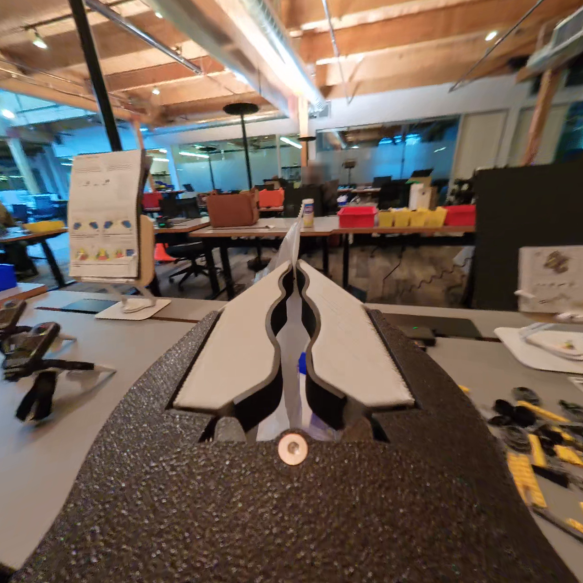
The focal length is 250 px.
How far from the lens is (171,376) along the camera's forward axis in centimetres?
7.2

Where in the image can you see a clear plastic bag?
(292, 387)

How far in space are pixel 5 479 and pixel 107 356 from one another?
326 millimetres

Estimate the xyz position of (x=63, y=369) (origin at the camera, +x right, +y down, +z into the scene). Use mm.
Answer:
(-488, 167, 553)

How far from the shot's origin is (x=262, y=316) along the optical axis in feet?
0.306

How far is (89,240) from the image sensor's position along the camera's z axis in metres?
0.888

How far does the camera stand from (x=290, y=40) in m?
3.173

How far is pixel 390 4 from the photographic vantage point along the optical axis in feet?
10.186

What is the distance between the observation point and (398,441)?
5.7 centimetres

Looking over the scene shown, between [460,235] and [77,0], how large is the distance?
226.5 centimetres

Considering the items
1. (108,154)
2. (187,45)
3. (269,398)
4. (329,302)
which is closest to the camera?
(269,398)

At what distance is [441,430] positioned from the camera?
5.9 centimetres

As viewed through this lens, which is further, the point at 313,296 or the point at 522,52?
the point at 522,52

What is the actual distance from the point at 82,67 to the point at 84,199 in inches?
245.34

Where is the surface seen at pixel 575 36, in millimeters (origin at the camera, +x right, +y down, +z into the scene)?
(3606, -3227, 3105)

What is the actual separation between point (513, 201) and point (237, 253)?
406.9 cm

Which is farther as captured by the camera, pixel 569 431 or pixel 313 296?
pixel 569 431

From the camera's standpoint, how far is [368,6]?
3159mm
